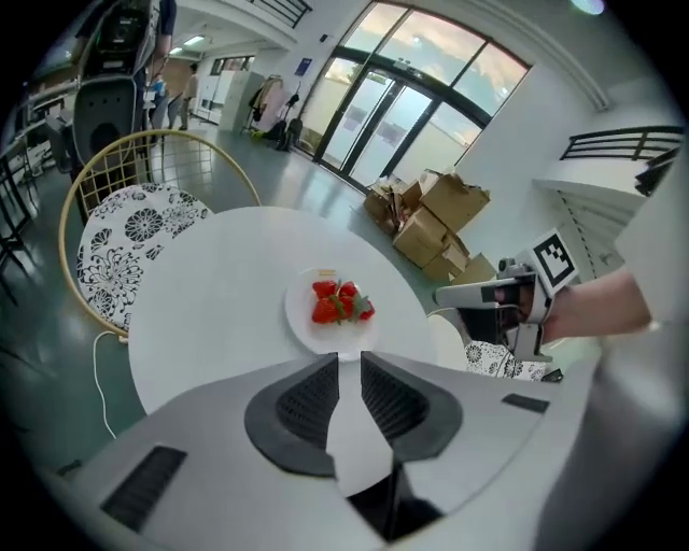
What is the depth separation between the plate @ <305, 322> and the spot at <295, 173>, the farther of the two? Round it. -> About 231 cm
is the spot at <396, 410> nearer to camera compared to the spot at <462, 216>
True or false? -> True
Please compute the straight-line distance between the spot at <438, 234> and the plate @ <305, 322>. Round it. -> About 257 cm
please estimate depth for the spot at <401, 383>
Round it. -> About 7 cm
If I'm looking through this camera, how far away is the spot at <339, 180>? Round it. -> About 320 cm
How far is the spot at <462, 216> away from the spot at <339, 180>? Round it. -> About 249 cm
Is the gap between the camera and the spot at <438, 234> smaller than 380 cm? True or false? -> True
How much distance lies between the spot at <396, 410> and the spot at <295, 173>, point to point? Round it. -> About 322 cm
